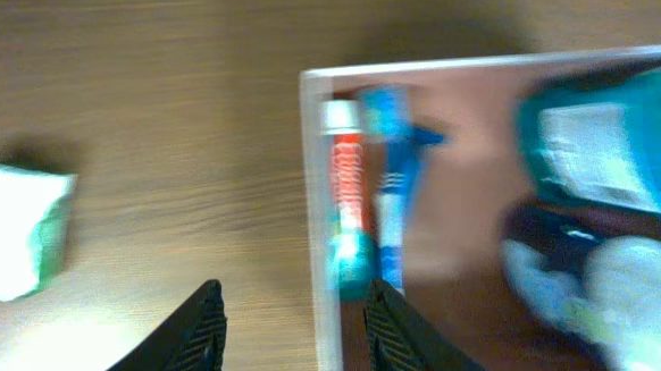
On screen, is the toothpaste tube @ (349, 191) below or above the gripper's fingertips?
Above
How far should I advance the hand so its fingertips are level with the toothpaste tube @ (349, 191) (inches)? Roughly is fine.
6 in
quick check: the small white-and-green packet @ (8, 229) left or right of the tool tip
Left
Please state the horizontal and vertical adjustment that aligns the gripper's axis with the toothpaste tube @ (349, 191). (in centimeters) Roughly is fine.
4 cm to the right and 6 cm down
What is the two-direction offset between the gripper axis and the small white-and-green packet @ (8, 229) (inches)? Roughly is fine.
8 in to the left and 3 in down
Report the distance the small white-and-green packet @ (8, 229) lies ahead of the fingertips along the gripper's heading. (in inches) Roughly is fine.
5 in
